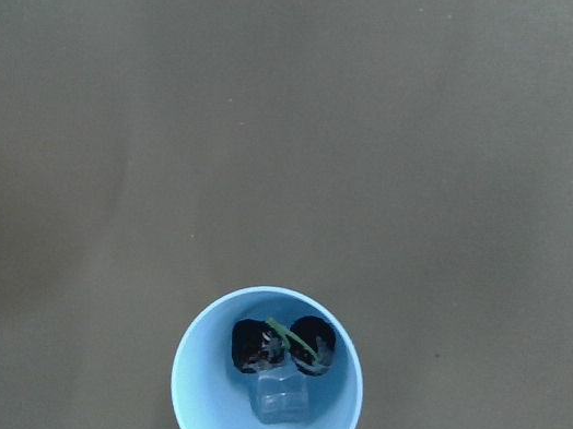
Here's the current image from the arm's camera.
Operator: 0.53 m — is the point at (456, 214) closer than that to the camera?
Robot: Yep
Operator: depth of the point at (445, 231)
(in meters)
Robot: 0.274 m
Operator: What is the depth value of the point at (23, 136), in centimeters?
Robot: 32.0 cm
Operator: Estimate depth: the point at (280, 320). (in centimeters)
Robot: 26.8 cm
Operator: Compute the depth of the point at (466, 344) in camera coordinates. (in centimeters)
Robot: 26.6 cm
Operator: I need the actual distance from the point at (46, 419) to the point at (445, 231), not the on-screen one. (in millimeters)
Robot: 257 mm
